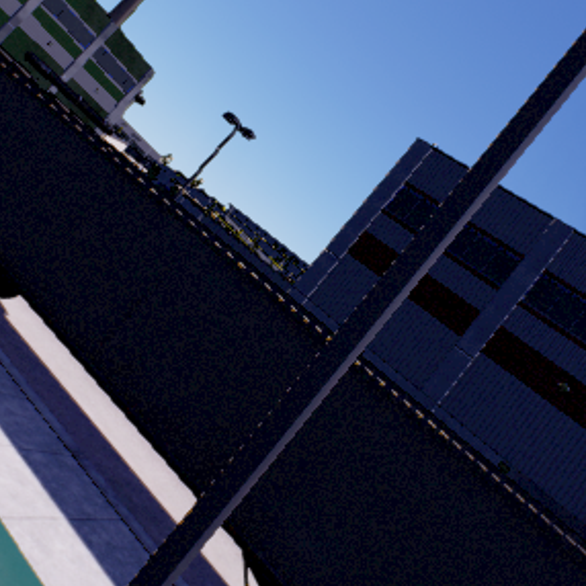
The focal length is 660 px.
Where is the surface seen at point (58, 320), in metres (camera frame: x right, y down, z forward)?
(-3.77, 0.39, 10.72)

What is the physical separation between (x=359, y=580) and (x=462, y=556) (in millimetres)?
1251

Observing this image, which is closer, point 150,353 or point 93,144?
point 150,353

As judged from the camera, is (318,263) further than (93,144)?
Yes

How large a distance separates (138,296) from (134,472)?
3.51 metres

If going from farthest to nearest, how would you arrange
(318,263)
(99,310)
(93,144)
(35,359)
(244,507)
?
(318,263) > (35,359) > (93,144) > (99,310) > (244,507)

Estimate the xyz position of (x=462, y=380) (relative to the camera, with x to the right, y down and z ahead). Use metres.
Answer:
(7.43, 3.67, 29.24)

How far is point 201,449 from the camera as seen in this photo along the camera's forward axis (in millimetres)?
9313

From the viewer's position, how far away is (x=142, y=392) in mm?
9861

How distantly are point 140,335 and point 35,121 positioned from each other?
203 inches

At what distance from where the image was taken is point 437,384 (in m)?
29.3

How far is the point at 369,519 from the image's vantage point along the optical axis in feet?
27.5

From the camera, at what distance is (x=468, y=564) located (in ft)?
25.9

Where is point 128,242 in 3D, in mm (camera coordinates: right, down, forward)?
(-2703, -870, 10771)

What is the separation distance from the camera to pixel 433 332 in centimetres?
3023

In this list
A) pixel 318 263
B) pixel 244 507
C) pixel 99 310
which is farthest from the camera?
pixel 318 263

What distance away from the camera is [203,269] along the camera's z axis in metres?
10.2

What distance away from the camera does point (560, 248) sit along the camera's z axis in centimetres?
2953

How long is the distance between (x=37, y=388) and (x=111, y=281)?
2787 mm

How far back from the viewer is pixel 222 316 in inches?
387

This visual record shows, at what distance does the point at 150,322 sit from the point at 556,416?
22297 millimetres

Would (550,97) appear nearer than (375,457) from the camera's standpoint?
Yes

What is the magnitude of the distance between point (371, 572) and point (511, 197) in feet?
85.0
